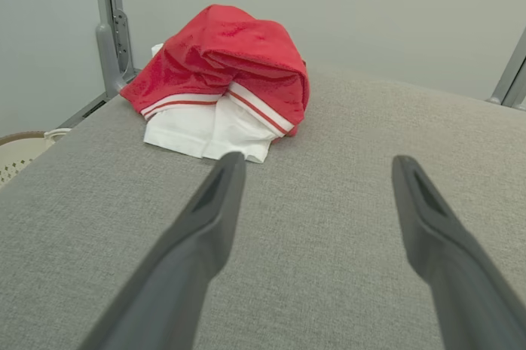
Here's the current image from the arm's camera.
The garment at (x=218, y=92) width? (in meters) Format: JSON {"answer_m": 0.158}
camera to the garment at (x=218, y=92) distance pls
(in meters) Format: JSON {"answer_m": 0.361}
